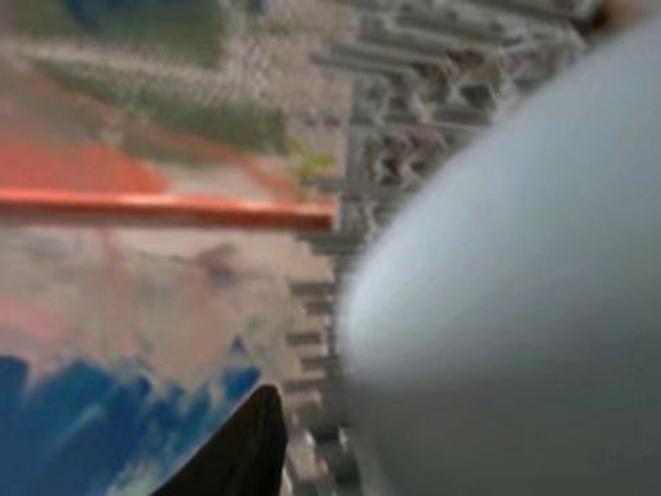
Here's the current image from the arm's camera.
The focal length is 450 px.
Would you say point (x=238, y=462) is behind point (x=61, y=237), depth-wise, from the camera's view? Answer: nope
Report the depth value at point (x=321, y=42). Answer: about 50.8 centimeters
How far does point (x=149, y=283) sit from point (x=284, y=55)? Answer: about 30.3 centimeters
Under 70 centimeters from the camera, point (x=149, y=283)? Answer: yep
I wonder if point (x=240, y=353) is further away from the camera than point (x=271, y=44). Answer: yep
I'm wondering how far point (x=240, y=353) is from point (x=271, y=44). Answer: about 37.8 centimeters
Range to point (x=284, y=55)? Answer: about 50.1 centimeters
